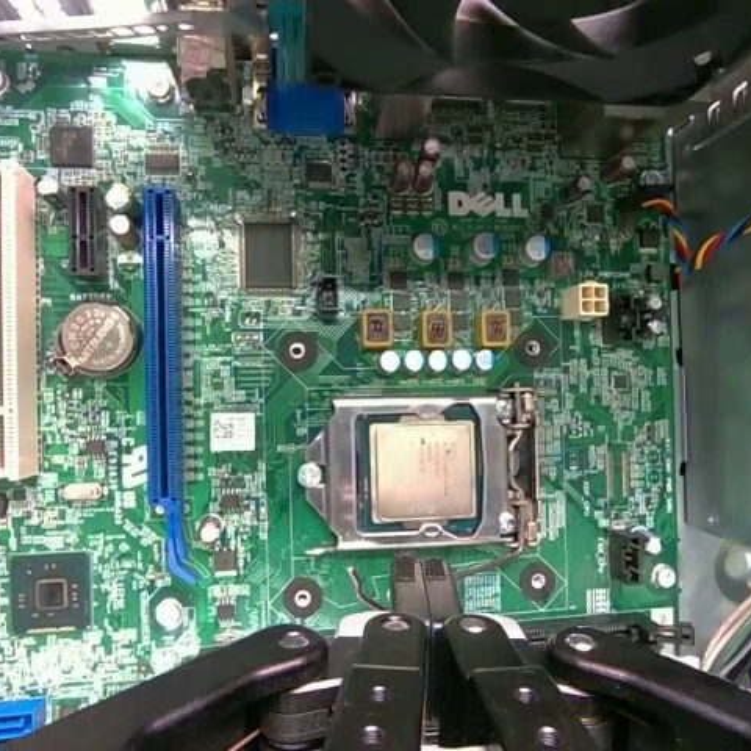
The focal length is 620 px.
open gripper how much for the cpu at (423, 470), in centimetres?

3.2 cm

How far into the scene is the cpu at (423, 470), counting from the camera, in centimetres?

18.8 cm

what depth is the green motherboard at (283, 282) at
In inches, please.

7.4 in

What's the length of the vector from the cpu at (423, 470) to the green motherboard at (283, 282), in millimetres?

71 mm

